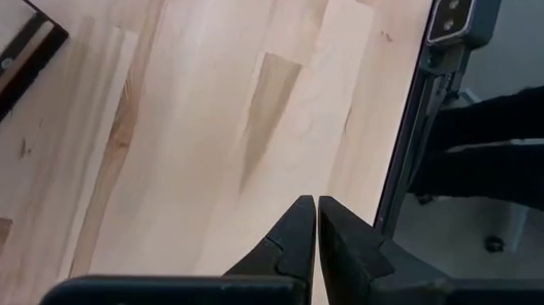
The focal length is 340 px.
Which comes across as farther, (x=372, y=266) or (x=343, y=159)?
(x=343, y=159)

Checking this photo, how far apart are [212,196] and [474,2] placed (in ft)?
0.830

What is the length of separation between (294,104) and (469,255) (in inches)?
53.39

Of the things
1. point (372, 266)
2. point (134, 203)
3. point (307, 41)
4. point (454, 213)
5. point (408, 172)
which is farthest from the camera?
point (454, 213)

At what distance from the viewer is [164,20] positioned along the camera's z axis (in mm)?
257

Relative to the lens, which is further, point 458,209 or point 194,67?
point 458,209

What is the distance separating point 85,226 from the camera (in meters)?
0.252

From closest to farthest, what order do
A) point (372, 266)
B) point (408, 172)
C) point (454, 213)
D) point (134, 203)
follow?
point (372, 266) → point (134, 203) → point (408, 172) → point (454, 213)

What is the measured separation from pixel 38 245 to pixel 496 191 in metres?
0.864

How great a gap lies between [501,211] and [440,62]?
1.346 meters

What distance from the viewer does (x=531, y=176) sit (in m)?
0.644

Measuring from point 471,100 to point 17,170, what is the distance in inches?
52.82

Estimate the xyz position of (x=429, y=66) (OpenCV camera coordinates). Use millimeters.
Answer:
(144, -79, 297)

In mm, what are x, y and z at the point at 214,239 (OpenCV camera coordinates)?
(-46, 70, 270)

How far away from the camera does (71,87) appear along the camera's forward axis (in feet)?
0.810

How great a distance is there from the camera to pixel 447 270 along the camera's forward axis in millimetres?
1277

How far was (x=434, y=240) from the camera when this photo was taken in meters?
1.264

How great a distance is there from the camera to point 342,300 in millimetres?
75

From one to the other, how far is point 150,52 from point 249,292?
0.837 ft

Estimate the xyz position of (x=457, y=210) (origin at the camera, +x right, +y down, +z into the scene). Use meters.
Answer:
(0.737, 0.231, 1.281)

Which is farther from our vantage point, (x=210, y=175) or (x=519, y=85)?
(x=519, y=85)

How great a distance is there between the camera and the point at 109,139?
25.3 centimetres

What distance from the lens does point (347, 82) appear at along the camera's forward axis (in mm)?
286
